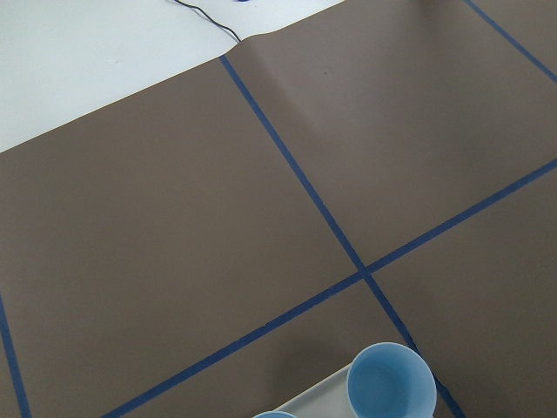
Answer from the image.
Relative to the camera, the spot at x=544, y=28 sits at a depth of 0.620 meters.
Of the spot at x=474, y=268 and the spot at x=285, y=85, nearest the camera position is the spot at x=474, y=268.
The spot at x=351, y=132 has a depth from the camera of 0.559 meters.
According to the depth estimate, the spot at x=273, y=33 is 0.640 meters from the camera.
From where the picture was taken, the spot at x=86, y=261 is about 0.500 meters away.
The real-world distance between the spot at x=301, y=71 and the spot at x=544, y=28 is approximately 0.383 meters.
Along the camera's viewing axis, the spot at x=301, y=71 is 0.607 meters out.
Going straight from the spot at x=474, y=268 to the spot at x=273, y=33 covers 0.453 meters.
